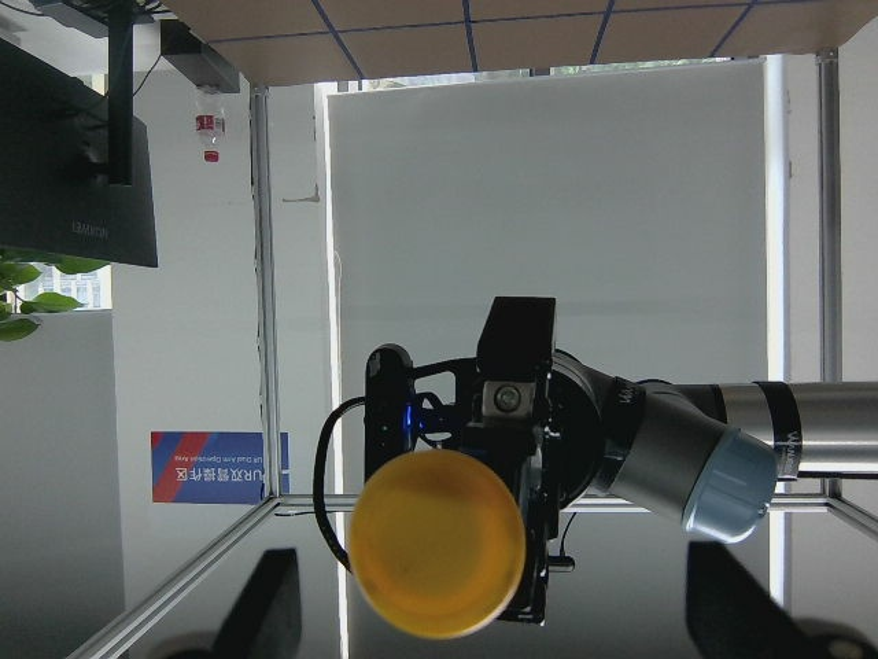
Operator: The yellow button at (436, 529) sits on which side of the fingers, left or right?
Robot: left
